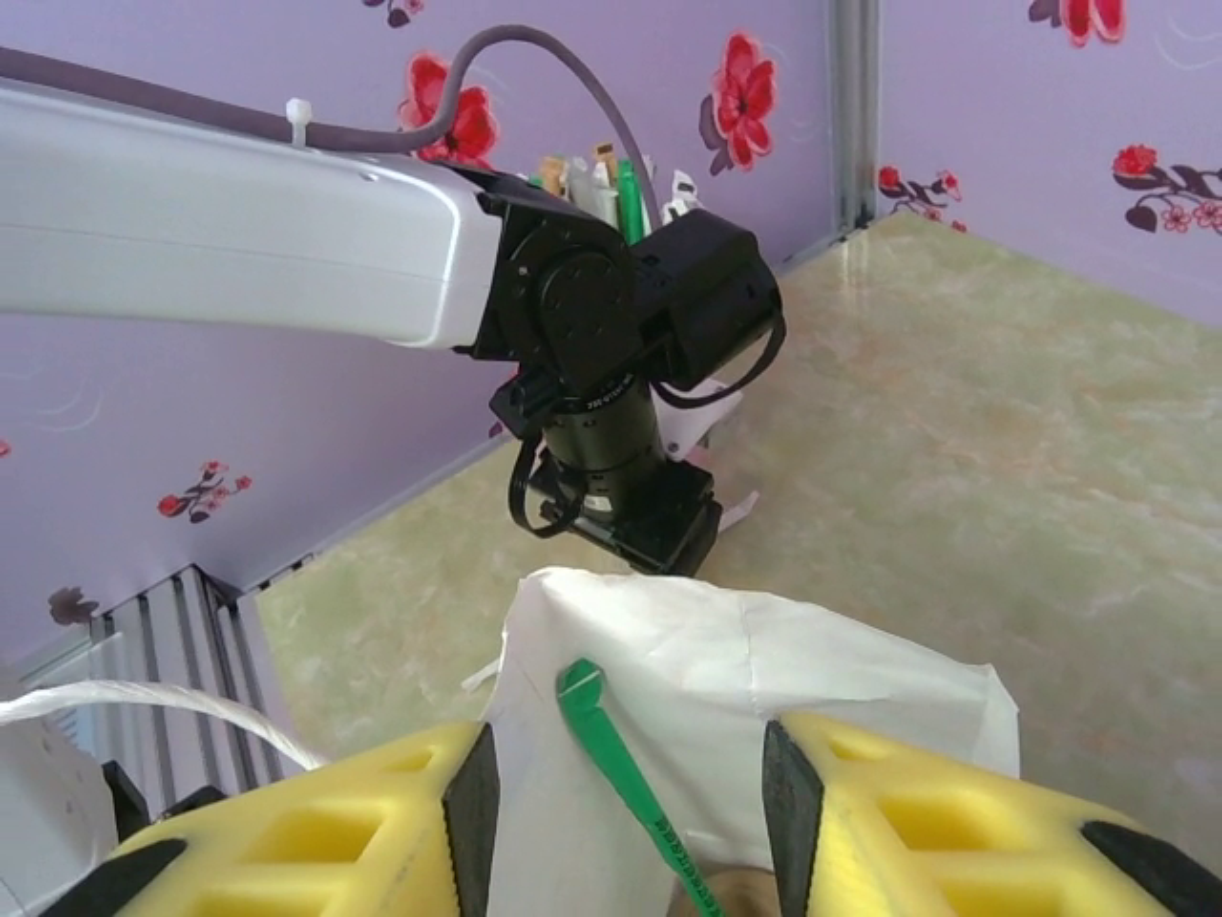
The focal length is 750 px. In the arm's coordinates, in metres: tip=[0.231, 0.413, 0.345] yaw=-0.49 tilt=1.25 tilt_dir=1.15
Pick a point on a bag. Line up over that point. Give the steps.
Bag: at (821, 660)
Going straight down, the gripper lands: below the image
Offset right in the image ≈ 0.031 m
Offset up in the image ≈ 0.052 m
Image right, in the arm's axes = (cos(yaw), sin(yaw)) = (cos(-0.49), sin(-0.49)) = (0.882, -0.471)
Image up, in the arm's axes = (-sin(yaw), cos(yaw)) = (0.471, 0.882)
Move = offset right × image right + offset up × image up = 0.031 × (0.882, -0.471) + 0.052 × (0.471, 0.882) = (0.052, 0.031) m
New position = tip + move = (0.231, 0.413) + (0.052, 0.031) = (0.283, 0.444) m
Distance to move = √(0.052² + 0.031²) = 0.061 m
Lined up already (within 0.02 m)? 0.061 ≥ 0.02, so no
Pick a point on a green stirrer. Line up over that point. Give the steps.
Green stirrer: at (608, 742)
Going straight down, the gripper lands: below the image
Offset right in the image ≈ -0.035 m
Offset up in the image ≈ 0.066 m
Image right, in the arm's axes = (cos(yaw), sin(yaw)) = (cos(-0.49), sin(-0.49)) = (0.882, -0.471)
Image up, in the arm's axes = (-sin(yaw), cos(yaw)) = (0.471, 0.882)
Move = offset right × image right + offset up × image up = -0.035 × (0.882, -0.471) + 0.066 × (0.471, 0.882) = (0.000, 0.075) m
New position = tip + move = (0.231, 0.413) + (0.000, 0.075) = (0.231, 0.488) m
Distance to move = √(0.000² + 0.075²) = 0.075 m
Lined up already (within 0.02 m)? 0.075 ≥ 0.02, so no
